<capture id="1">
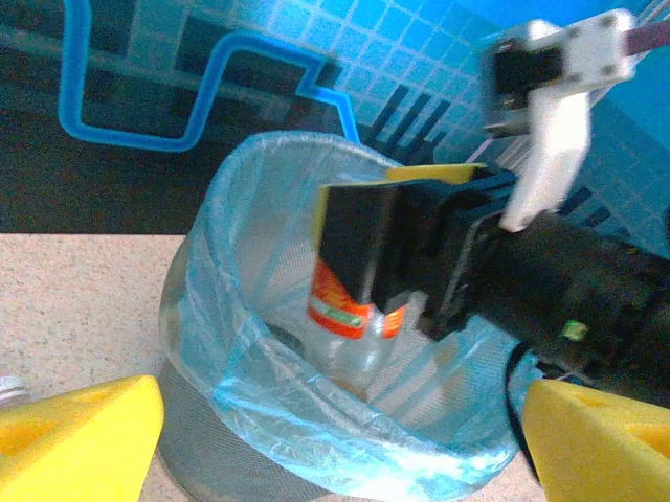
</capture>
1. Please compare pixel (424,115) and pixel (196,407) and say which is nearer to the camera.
Pixel (196,407) is closer to the camera.
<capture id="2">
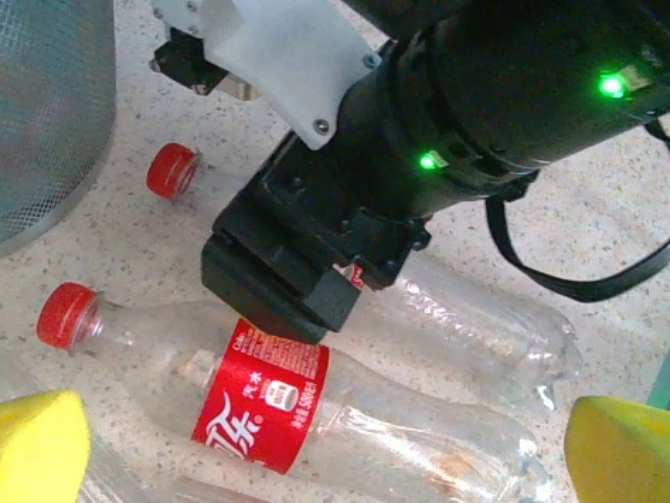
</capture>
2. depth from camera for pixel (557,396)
I'd estimate 0.338 metres.
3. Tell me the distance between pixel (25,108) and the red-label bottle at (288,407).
Somewhere around 0.163 metres.
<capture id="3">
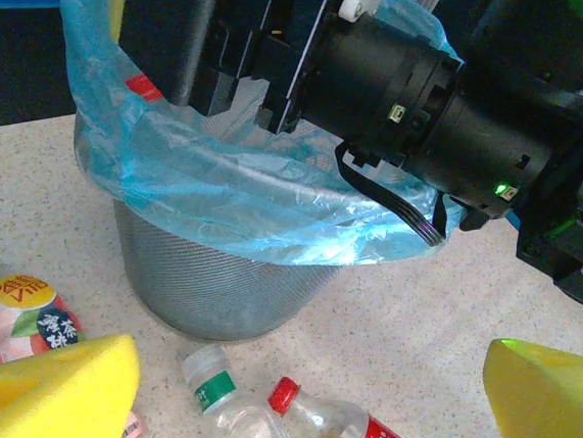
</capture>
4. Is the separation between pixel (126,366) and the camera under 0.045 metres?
no
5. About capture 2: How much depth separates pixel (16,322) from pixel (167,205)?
Pixel (167,205) is 0.044 metres farther back.
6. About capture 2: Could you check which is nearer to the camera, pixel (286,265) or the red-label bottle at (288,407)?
Closer: pixel (286,265)
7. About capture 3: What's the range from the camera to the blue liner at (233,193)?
Close to 0.173 metres.
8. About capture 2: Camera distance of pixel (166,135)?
0.338 metres.
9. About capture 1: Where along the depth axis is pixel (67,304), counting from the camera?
Depth: 0.432 metres.
